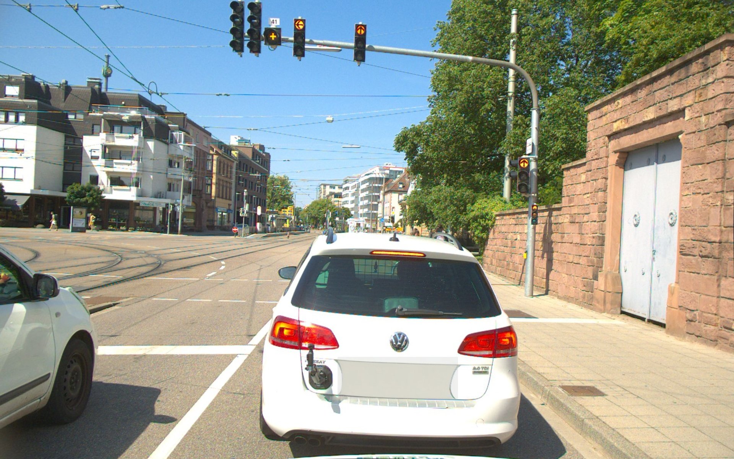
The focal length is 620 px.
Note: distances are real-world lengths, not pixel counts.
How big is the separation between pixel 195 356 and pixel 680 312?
6755 millimetres

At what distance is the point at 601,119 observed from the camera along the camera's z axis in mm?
12199

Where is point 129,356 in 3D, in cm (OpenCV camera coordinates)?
(-274, 140, 694)

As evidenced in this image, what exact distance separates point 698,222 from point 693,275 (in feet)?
2.32

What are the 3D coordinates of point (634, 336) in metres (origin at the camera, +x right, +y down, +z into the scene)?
(3.69, 1.48, 8.72)

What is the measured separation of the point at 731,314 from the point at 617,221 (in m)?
3.97

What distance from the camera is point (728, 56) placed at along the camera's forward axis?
8023 millimetres

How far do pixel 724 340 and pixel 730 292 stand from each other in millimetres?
605

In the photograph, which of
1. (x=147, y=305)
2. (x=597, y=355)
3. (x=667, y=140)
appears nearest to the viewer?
(x=597, y=355)

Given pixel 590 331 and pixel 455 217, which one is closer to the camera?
pixel 590 331

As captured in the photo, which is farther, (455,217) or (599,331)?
(455,217)

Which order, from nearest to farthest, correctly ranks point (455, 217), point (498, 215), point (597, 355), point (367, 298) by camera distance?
1. point (367, 298)
2. point (597, 355)
3. point (498, 215)
4. point (455, 217)

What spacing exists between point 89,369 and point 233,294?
827 centimetres

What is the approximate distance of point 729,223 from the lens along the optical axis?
26.0 feet

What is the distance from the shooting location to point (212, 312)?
10578mm

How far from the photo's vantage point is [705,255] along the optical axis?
8353mm

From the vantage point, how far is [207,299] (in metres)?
12.2

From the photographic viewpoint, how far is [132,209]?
69.8 metres

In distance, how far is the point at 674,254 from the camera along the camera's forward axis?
972cm

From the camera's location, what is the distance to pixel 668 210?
10.00 meters

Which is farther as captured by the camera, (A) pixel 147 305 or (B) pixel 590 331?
(A) pixel 147 305

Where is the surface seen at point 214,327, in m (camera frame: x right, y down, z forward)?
(-2.30, 1.40, 8.95)

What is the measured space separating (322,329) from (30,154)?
229 ft
